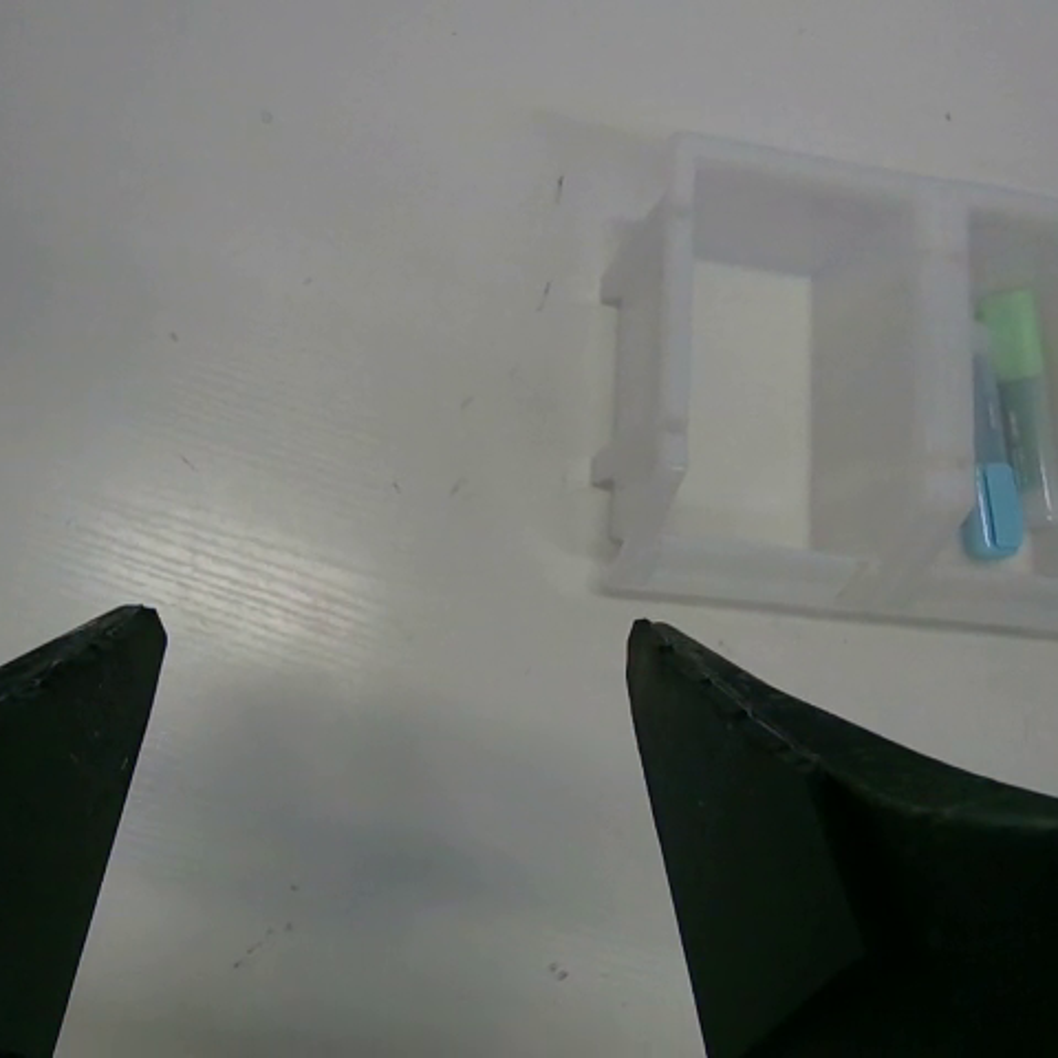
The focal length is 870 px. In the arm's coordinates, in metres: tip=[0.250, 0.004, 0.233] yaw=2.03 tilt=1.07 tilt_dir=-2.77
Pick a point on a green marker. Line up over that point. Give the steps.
Green marker: pixel (1008, 314)
Spot straight below the gripper: (321, 669)
Gap right in the picture ≈ 0.332 m
Gap up in the picture ≈ 0.178 m
Picture right, in the arm's axes = (cos(yaw), sin(yaw)) = (cos(2.03), sin(2.03)) = (-0.443, 0.896)
Picture up, in the arm's axes = (-sin(yaw), cos(yaw)) = (-0.896, -0.443)
Move = gap right * picture right + gap up * picture up = 0.332 * (-0.443, 0.896) + 0.178 * (-0.896, -0.443) = (-0.307, 0.219) m
Goal = tip + move = (0.250, 0.004) + (-0.307, 0.219) = (-0.057, 0.223) m
Length of the move = sqrt((-0.307)^2 + 0.219^2) = 0.377 m
Lined up before the move (within 0.02 m)? 0.377 >= 0.02, so no
